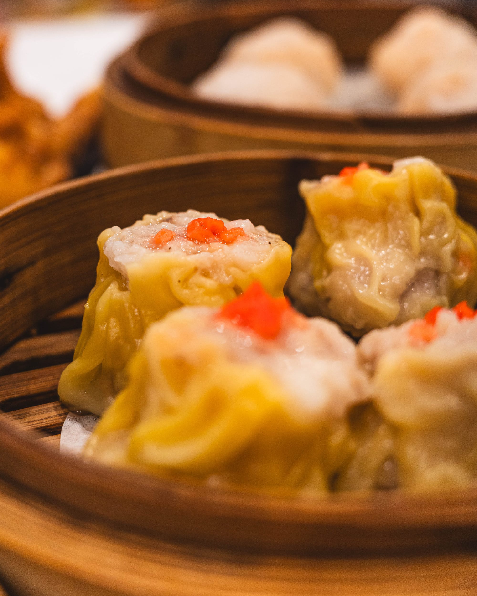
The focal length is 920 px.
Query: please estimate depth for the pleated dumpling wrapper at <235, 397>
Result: 14.0 cm
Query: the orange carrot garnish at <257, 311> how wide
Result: 1.0 cm
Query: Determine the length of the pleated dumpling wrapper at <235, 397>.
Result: 4.3 cm
